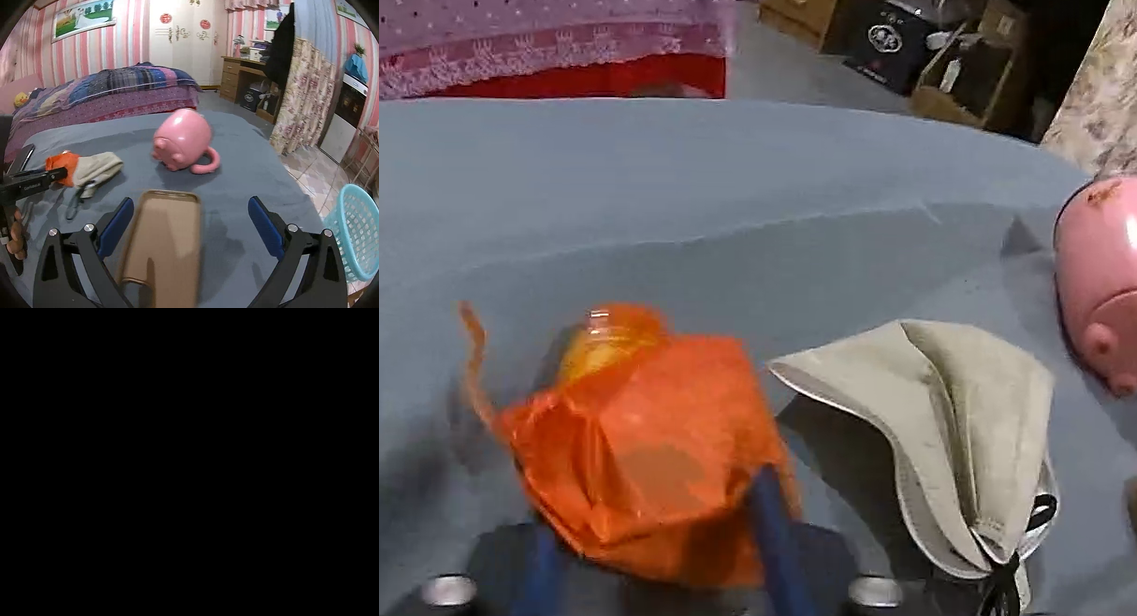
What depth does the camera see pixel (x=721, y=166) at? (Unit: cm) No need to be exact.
roughly 22cm
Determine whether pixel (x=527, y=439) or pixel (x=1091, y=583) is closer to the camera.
pixel (x=527, y=439)
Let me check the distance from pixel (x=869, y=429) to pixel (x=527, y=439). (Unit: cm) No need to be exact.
roughly 9cm
